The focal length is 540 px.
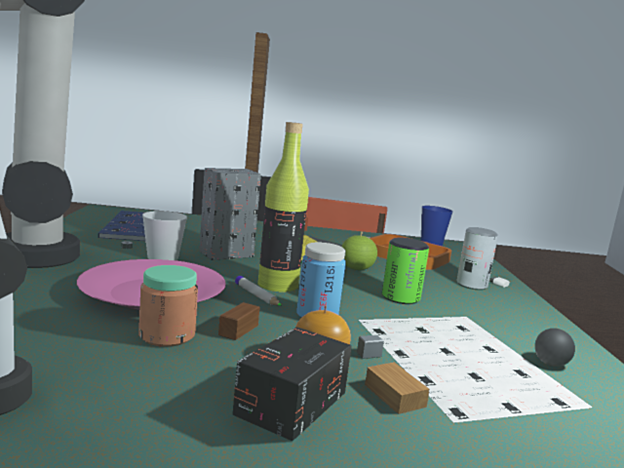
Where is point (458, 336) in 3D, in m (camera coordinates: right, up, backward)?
(0.238, -0.167, -0.873)

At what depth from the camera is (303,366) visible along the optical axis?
586 mm

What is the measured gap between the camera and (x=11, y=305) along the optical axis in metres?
0.562

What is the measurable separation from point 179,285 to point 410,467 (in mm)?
367

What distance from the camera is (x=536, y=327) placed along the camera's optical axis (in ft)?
3.125

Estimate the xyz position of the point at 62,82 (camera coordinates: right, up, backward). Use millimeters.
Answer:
(-426, 260, -954)

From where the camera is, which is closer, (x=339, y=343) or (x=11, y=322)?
(x=11, y=322)

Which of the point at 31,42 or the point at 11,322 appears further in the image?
the point at 31,42

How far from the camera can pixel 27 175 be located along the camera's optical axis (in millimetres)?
943

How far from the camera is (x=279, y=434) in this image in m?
0.569

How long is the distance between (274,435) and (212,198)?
2.076 feet

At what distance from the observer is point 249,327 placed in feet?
2.646

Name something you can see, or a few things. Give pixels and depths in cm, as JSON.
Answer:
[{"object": "ball", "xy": [555, 347], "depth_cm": 77.4}, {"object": "can", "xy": [405, 270], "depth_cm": 97.7}, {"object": "jar", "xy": [168, 305], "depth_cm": 71.9}]

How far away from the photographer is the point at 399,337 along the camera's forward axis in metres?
0.845

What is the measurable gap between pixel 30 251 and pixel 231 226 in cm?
36.5

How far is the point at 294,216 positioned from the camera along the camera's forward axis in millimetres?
962

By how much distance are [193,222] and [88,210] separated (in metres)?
0.273
